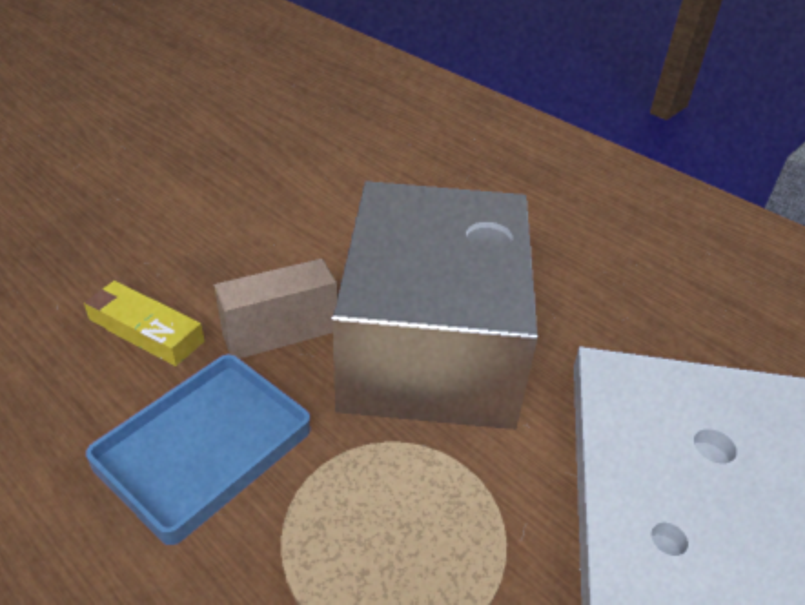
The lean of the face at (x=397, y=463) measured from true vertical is 90 deg.
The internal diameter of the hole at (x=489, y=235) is 1 inch.
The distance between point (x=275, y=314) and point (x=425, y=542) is 6 inches.
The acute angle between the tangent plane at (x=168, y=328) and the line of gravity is 90 deg.
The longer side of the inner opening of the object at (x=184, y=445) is 3 inches.
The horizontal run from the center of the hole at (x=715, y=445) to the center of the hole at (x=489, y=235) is 6 inches.
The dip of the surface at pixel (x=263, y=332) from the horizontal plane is 90 deg.
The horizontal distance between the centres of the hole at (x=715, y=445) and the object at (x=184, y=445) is 10 inches.
